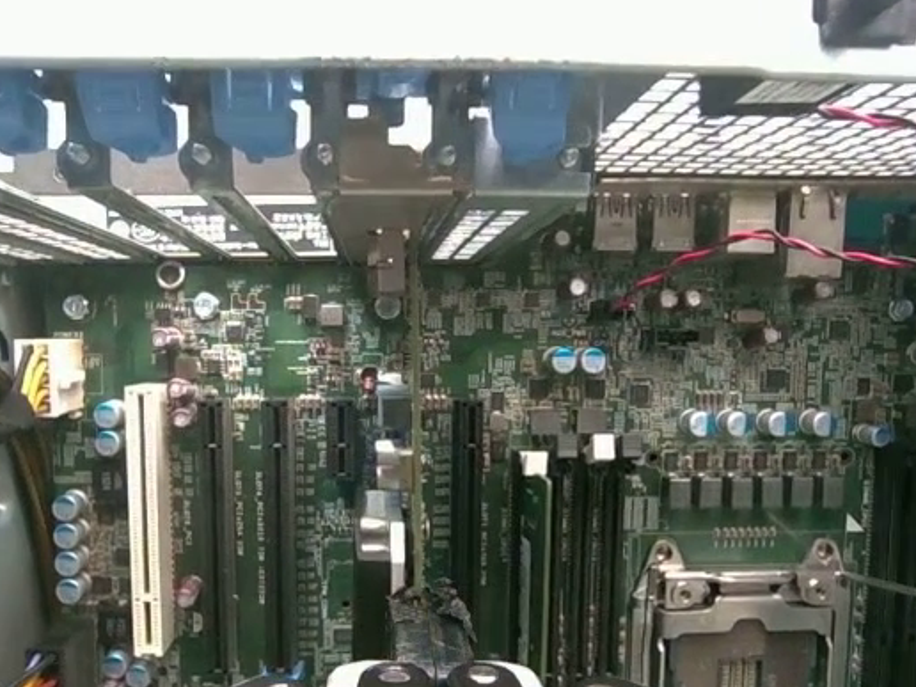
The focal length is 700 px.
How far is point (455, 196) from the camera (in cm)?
12.1
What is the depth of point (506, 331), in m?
0.23
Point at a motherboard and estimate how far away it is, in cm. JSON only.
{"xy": [631, 467], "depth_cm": 22.3}
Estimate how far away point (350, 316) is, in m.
0.23
